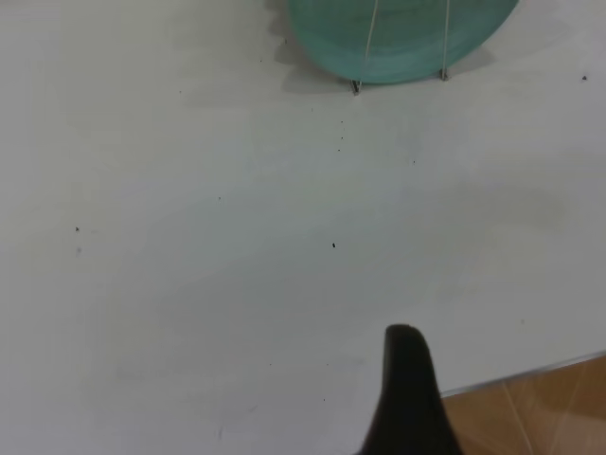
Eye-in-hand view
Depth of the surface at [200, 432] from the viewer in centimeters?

39.9 cm

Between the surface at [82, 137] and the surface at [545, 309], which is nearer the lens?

The surface at [545, 309]

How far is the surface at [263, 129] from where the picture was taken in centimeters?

52.5 cm

